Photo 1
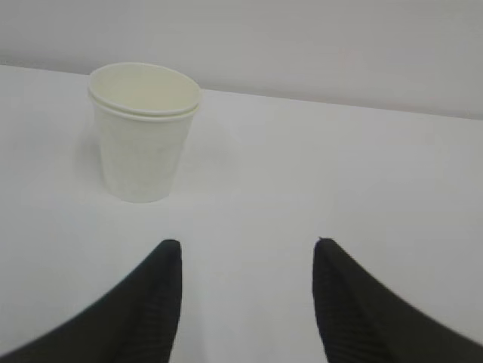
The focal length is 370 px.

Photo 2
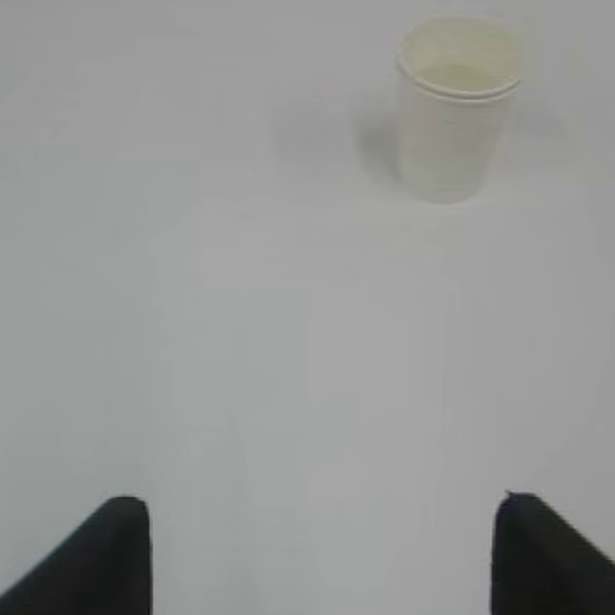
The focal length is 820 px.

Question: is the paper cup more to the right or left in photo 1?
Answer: left

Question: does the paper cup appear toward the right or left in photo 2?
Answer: right

